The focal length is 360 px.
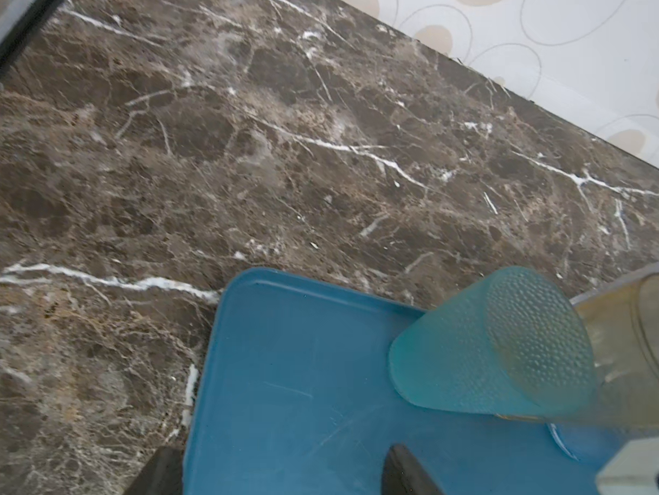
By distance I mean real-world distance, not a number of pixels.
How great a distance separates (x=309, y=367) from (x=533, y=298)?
156 mm

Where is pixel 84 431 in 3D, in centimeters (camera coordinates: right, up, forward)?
(-15.8, -11.1, 21.1)

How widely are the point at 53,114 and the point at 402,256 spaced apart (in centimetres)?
32.8

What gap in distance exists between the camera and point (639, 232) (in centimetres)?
53.1

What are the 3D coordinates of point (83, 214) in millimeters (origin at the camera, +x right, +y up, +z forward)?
(-189, 23, 258)

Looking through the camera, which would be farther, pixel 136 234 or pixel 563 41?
pixel 563 41

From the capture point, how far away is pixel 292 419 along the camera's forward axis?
0.262 metres

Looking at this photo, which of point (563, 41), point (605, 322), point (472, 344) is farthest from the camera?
point (563, 41)

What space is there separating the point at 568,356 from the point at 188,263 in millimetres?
258

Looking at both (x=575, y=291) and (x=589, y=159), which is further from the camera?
(x=589, y=159)

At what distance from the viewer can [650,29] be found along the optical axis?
1.643 ft

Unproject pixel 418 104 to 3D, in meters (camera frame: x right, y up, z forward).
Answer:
(0.101, 0.157, 0.457)

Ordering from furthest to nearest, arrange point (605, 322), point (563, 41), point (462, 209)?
point (563, 41), point (462, 209), point (605, 322)

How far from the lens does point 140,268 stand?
26.1 cm

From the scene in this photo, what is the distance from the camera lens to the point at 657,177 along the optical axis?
60.0cm

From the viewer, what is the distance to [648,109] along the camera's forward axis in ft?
1.916

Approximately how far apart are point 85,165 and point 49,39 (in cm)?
12.5

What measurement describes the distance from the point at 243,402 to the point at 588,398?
20.9cm

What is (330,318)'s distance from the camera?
305 millimetres

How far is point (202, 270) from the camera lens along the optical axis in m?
0.281

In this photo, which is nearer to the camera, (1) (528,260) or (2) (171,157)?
(2) (171,157)

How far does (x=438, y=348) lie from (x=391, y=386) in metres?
0.078

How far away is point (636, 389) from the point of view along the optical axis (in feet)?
0.718
